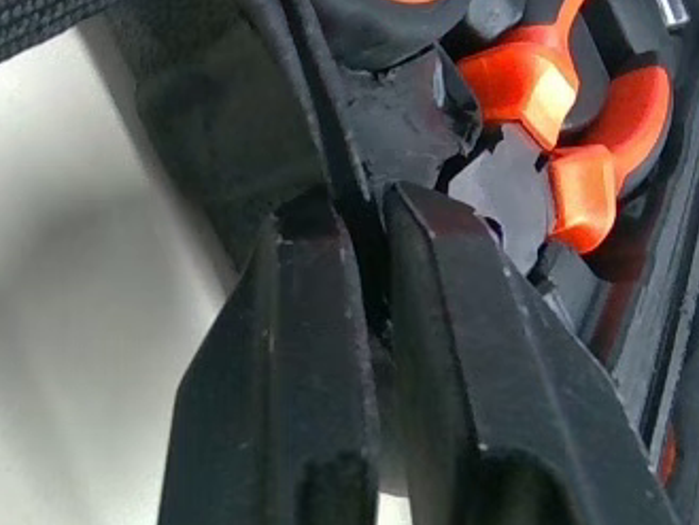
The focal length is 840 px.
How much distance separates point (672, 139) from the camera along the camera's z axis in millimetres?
224

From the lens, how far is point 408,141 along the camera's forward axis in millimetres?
125

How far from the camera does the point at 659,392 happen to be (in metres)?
0.178

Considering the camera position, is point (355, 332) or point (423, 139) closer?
point (355, 332)

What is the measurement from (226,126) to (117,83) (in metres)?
0.025

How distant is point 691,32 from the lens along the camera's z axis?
10.04 inches

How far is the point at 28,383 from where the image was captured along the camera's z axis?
99mm

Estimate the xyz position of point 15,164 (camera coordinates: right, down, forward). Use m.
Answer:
(-0.042, -0.012, 0.103)

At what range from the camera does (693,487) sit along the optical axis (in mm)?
185

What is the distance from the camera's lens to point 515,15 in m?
0.164

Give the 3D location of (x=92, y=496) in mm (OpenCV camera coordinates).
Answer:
(-31, 28, 102)

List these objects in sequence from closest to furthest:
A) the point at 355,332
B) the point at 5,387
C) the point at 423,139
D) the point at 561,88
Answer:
the point at 355,332 < the point at 5,387 < the point at 423,139 < the point at 561,88

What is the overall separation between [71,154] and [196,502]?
0.062 m

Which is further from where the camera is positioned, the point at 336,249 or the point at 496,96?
the point at 496,96

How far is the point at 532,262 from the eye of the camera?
150 millimetres

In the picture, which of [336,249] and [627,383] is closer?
[336,249]

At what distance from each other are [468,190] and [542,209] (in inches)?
0.99

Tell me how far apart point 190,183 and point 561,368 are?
0.215ft

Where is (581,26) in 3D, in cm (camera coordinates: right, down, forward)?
(5.6, -5.7, 20.2)

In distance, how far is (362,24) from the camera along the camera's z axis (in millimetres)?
111

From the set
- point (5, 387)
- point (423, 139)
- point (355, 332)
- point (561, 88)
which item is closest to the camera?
point (355, 332)

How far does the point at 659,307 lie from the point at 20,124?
139 millimetres
